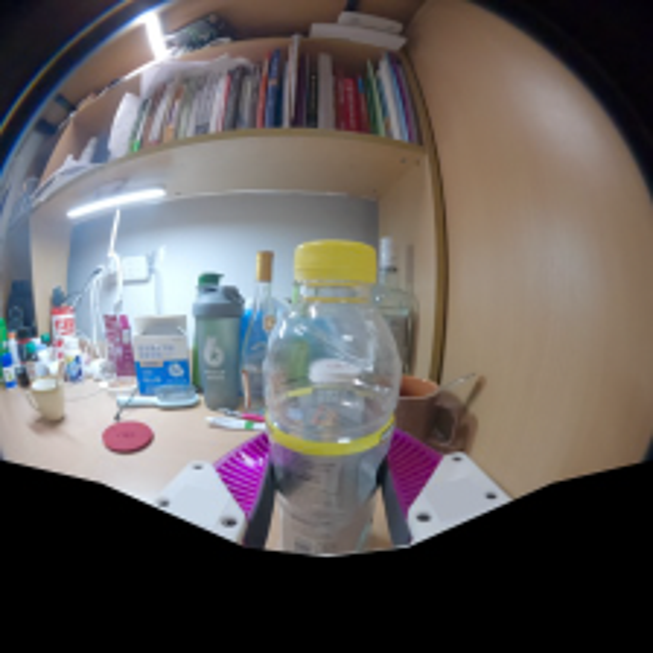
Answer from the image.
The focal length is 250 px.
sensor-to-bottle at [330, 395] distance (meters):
0.083
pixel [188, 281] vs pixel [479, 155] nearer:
pixel [479, 155]
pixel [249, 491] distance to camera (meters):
0.078
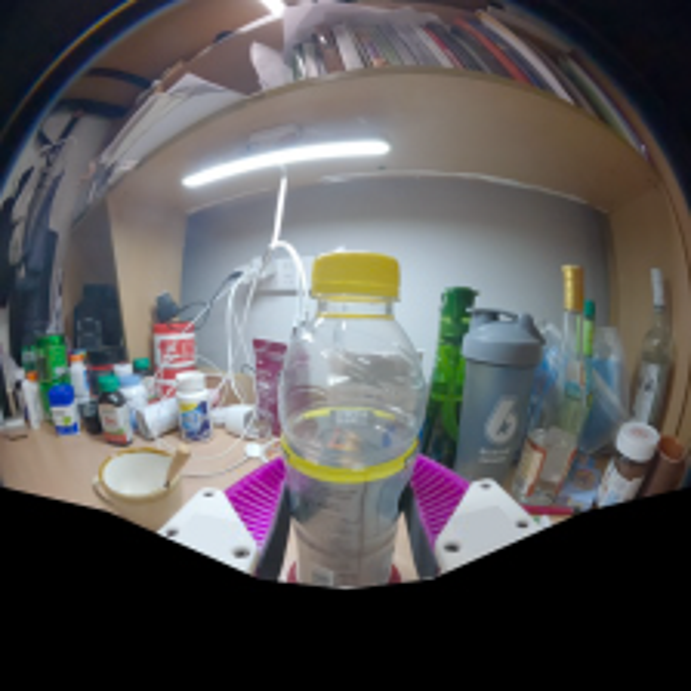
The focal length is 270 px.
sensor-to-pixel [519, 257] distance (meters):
0.481
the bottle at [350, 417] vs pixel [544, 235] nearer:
bottle at [350, 417]
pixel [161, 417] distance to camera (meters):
0.361
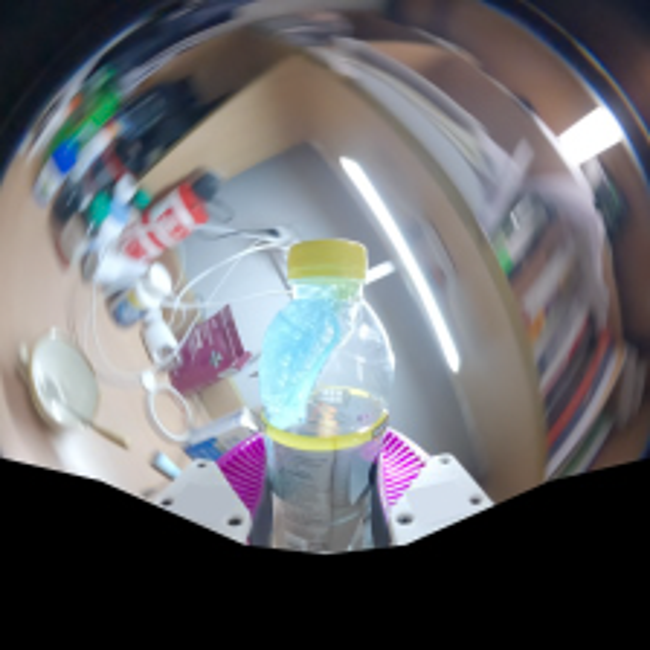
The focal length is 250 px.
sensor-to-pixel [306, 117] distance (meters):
0.372
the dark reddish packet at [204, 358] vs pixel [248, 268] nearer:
dark reddish packet at [204, 358]
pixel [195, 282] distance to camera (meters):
0.557
